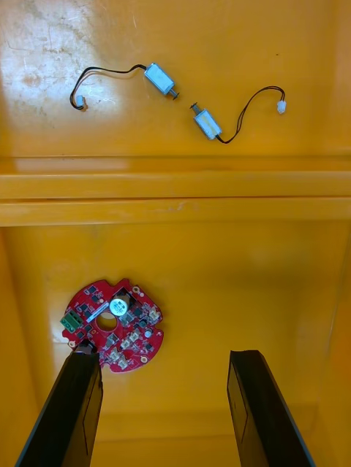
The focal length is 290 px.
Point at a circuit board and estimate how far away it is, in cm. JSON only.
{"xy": [135, 338], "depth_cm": 25.4}
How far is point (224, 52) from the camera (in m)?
0.207
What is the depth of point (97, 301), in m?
0.257
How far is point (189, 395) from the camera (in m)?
0.299
